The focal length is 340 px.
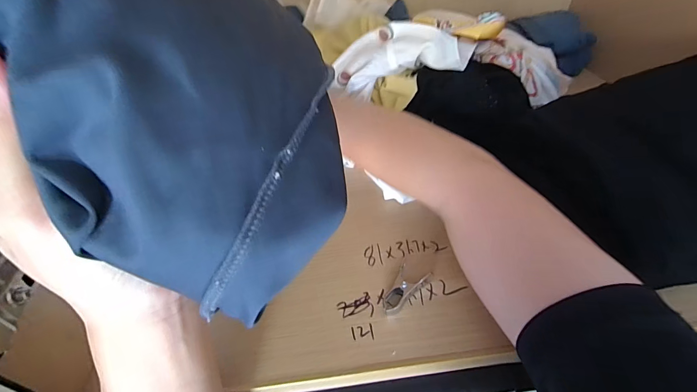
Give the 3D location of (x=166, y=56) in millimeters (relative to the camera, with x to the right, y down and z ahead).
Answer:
(-54, -42, 101)

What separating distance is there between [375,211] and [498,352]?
16.7 cm

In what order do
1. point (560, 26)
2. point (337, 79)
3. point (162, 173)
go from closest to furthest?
point (162, 173), point (337, 79), point (560, 26)

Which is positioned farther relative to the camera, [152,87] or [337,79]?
[337,79]

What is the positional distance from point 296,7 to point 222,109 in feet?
1.582

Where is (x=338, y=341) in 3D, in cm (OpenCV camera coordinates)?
(-0.7, 11.1, 25.8)

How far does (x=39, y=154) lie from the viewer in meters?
0.099

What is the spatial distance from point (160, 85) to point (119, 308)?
0.358ft

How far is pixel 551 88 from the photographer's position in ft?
1.306

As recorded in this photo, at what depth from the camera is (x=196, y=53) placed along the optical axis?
10.6 centimetres

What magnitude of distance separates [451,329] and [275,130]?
8.65 inches

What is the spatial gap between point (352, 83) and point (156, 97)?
277 millimetres

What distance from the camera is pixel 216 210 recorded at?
10.0 cm

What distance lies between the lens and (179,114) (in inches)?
3.93

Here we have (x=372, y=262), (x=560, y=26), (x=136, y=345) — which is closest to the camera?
(x=136, y=345)

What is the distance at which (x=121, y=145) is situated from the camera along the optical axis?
93 mm

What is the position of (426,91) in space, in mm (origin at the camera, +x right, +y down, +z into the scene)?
(81, -108, 350)

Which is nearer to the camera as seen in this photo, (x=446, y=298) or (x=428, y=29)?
(x=446, y=298)

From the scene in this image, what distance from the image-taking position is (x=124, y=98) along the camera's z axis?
0.304 ft

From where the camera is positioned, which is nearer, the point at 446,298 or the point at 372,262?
the point at 446,298

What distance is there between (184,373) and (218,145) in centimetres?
13.5

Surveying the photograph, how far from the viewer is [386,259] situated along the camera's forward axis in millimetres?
312

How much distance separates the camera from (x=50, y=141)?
0.321ft
